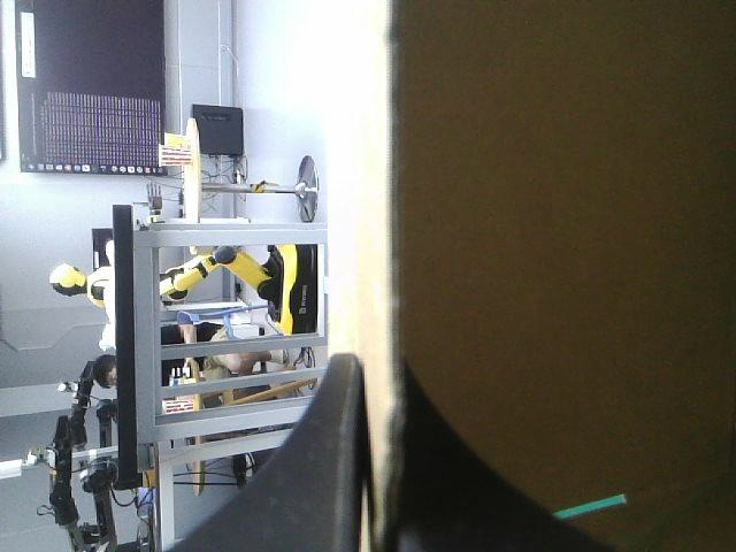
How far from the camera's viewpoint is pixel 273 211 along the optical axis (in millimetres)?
4761

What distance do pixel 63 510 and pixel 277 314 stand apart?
2011 mm

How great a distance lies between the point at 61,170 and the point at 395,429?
19.841ft

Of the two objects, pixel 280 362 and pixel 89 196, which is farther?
pixel 89 196

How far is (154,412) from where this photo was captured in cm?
167.2

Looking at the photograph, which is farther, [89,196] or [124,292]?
[89,196]

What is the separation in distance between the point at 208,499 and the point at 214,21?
194.69 inches

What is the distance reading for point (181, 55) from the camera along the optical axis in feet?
18.997

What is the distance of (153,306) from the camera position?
64.73 inches

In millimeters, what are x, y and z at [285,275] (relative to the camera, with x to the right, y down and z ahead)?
(-493, 175, 3605)

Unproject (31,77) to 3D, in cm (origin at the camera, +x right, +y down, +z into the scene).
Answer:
(-301.9, -155.3, 523.2)

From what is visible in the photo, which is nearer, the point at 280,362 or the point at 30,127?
the point at 280,362

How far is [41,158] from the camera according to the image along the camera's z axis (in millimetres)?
5311

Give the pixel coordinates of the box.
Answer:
[552, 231]

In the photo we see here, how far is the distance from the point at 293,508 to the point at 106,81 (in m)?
6.165

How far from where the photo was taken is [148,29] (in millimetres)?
5613

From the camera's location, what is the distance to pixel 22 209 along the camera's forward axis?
523.5 centimetres

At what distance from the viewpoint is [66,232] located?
5.372 meters
